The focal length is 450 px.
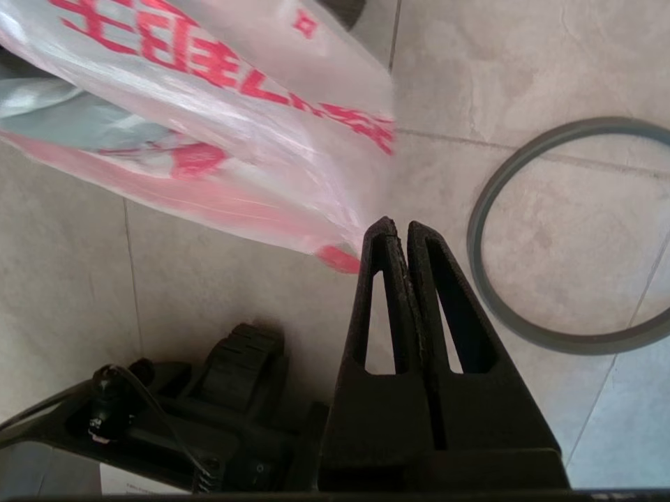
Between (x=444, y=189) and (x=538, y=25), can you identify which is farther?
(x=444, y=189)

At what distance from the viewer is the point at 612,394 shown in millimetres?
504

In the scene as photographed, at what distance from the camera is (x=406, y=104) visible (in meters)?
0.437

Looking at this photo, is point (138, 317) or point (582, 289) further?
point (138, 317)

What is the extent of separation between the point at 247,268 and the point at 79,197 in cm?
23.0

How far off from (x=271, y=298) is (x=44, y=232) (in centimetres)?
32.0

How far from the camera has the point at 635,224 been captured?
0.424 metres

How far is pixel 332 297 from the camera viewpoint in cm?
55.2

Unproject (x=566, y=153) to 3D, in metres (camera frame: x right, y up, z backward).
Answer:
(0.222, 0.094, -0.415)

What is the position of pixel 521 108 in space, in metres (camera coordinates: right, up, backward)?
(0.175, 0.134, -0.410)

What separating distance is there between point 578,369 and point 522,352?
67mm

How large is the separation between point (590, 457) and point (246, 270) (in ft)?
1.631

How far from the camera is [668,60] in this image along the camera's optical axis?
0.363m

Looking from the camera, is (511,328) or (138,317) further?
(138,317)

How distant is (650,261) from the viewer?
434 millimetres

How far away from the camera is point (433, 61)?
1.361 feet

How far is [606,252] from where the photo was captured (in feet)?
1.451

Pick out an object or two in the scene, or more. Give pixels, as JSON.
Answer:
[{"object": "grey hoop", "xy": [609, 344]}]
